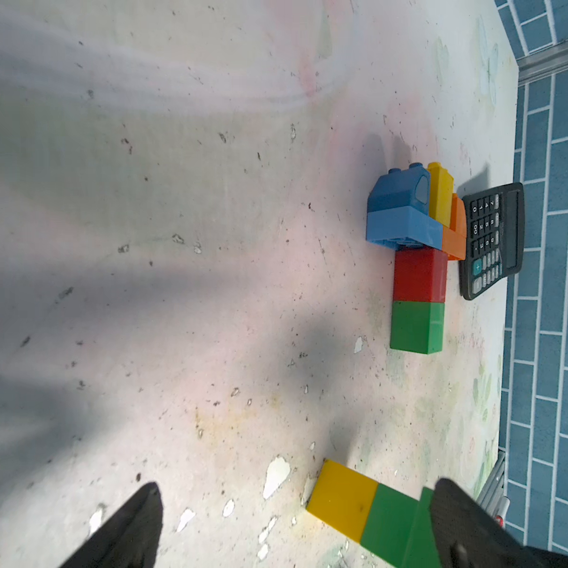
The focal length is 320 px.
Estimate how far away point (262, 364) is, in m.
0.163
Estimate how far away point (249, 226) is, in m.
0.152
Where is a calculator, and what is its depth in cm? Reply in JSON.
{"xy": [495, 208], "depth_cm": 40.5}
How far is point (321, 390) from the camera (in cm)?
20.1
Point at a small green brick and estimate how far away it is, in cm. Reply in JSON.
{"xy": [416, 326], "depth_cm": 25.1}
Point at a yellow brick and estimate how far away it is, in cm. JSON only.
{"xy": [343, 493], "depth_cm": 18.8}
